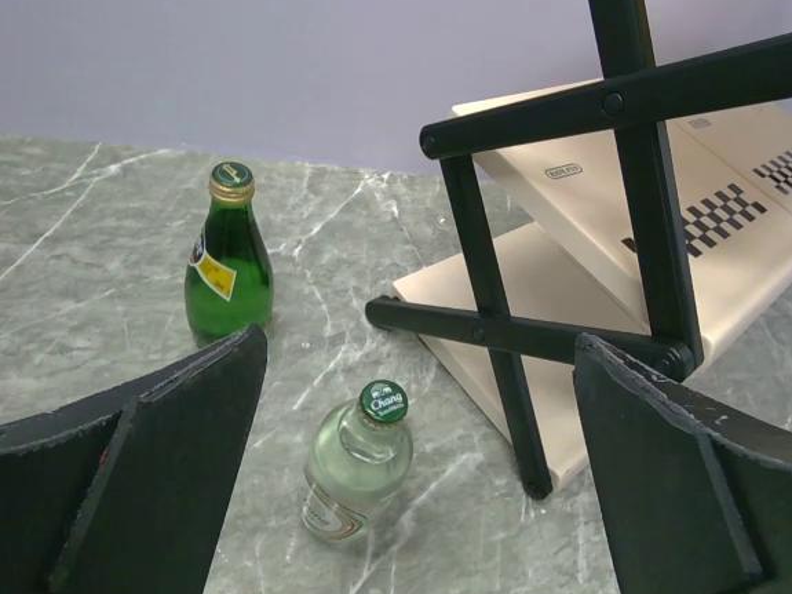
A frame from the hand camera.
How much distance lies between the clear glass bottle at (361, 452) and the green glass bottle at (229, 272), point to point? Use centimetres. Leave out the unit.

16.7

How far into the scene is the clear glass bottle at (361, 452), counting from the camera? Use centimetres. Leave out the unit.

31.5

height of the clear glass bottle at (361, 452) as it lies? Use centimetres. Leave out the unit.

16.8

